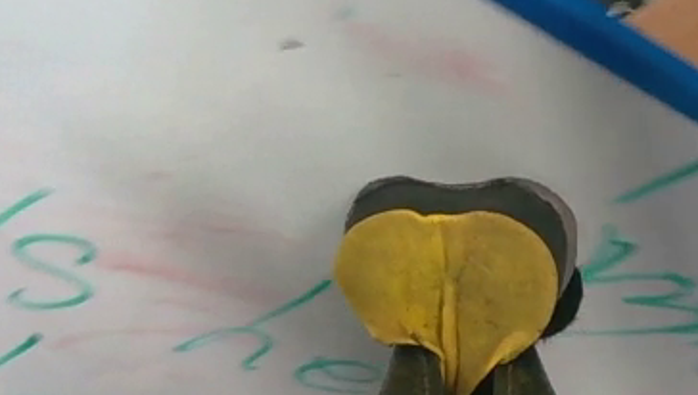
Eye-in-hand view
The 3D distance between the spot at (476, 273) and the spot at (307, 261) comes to 4.5 cm.
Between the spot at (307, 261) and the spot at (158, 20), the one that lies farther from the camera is the spot at (307, 261).
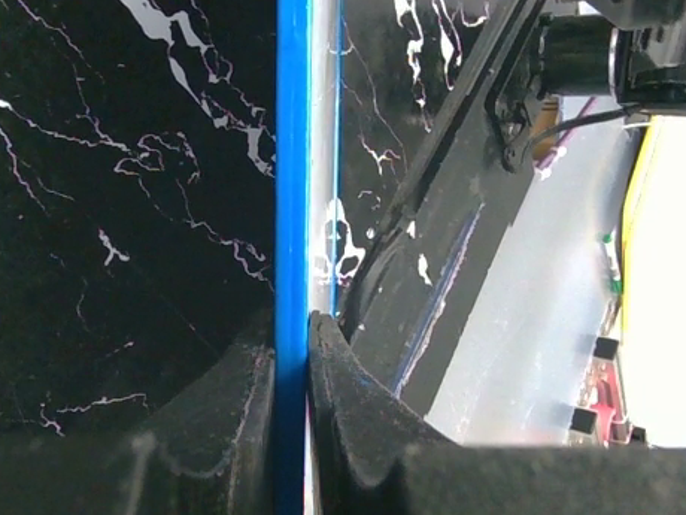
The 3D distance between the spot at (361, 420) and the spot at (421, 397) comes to 36.8 cm.
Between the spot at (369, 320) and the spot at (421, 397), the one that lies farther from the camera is the spot at (421, 397).
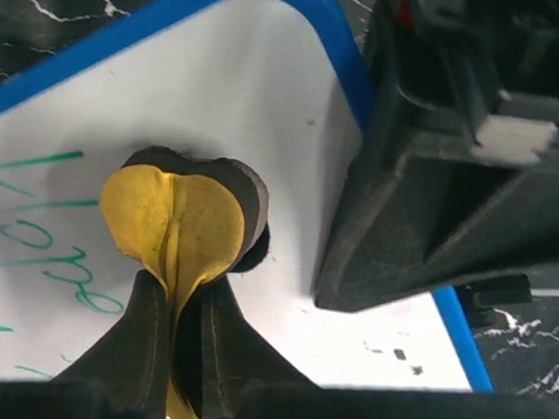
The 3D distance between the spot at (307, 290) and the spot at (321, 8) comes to 8.3 cm.
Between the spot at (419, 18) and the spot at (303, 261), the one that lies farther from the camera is the spot at (303, 261).
